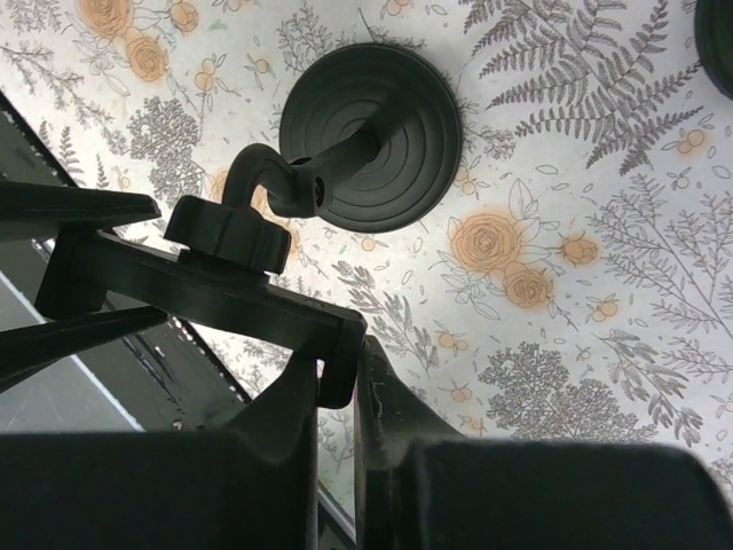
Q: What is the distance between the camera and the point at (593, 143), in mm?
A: Around 286 mm
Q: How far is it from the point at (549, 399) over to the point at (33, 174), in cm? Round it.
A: Around 42 cm
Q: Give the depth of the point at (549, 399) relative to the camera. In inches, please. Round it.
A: Around 14 in
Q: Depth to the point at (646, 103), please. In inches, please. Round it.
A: Around 11 in
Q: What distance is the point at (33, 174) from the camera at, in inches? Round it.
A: Around 15 in
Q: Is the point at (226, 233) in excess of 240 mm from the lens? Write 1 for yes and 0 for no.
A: 0
